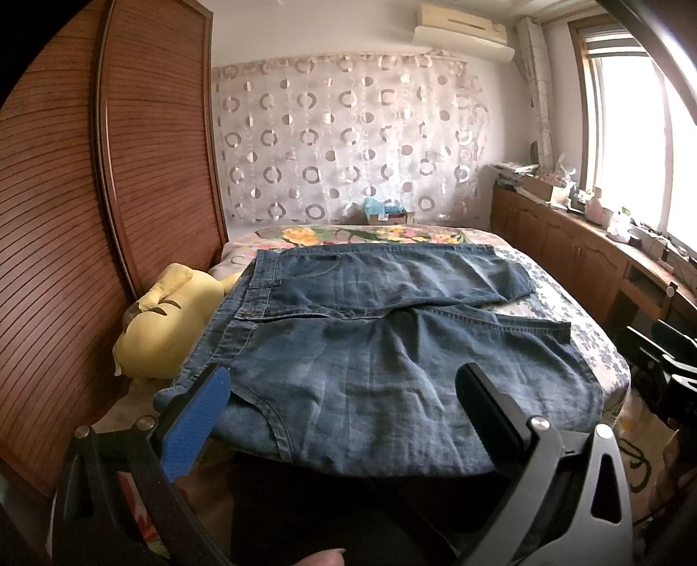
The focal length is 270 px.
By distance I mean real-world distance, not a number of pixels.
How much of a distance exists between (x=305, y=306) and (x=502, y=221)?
2.23 m

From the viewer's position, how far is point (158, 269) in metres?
0.79

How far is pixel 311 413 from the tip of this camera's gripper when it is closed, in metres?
0.14

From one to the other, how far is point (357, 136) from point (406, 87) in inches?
23.51

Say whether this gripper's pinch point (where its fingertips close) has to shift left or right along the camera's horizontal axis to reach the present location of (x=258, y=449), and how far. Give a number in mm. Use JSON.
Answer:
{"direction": "left", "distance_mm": 76}

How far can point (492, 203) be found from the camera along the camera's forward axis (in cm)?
207.8

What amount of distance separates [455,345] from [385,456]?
174 mm

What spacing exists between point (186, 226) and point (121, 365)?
705 millimetres

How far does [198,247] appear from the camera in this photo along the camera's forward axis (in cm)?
107.9

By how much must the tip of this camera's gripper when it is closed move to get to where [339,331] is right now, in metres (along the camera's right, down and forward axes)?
(-0.003, 0.014, 0.211)

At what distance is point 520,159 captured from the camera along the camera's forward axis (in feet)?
6.08

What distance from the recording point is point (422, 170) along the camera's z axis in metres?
2.00

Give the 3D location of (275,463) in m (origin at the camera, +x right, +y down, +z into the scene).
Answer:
(-0.064, 0.165, 0.217)

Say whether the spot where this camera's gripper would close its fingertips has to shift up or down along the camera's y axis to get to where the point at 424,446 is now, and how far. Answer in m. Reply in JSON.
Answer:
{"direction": "down", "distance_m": 0.104}

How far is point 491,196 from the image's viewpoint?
2059 millimetres

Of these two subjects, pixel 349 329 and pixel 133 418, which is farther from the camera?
pixel 133 418

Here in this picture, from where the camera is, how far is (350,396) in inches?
10.35

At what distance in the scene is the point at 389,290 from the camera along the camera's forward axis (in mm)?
436

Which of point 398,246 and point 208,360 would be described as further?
point 398,246

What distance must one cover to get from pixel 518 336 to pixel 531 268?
292mm

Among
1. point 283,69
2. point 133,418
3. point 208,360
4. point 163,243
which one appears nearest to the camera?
point 208,360

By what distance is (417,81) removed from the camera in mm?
1592

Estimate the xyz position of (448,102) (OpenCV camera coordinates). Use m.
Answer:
(0.875, -1.550, 1.663)

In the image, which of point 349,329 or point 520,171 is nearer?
point 349,329

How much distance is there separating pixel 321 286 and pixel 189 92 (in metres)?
1.14

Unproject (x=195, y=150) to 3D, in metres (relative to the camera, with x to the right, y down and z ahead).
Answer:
(-0.658, -0.643, 0.960)

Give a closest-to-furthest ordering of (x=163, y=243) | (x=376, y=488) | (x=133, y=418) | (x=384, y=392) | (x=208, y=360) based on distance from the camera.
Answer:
(x=376, y=488) → (x=384, y=392) → (x=208, y=360) → (x=133, y=418) → (x=163, y=243)
